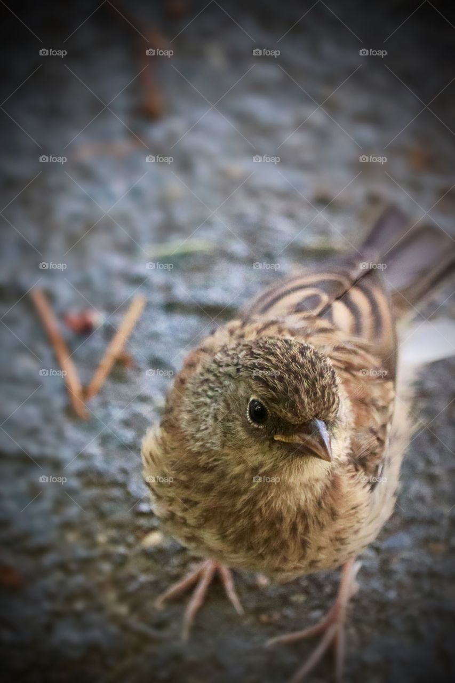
From the viewpoint of this photo, the brown stick seen at x=60, y=351 is 237 mm away.
